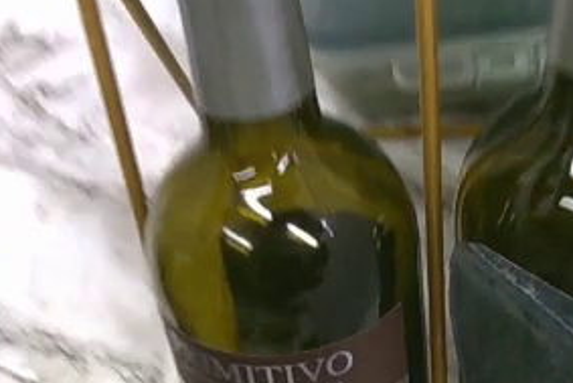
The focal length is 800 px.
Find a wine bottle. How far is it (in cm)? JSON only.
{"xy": [282, 238], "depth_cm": 18.6}
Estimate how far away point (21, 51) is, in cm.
41.9
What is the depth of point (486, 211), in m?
0.197
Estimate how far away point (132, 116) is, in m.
0.399
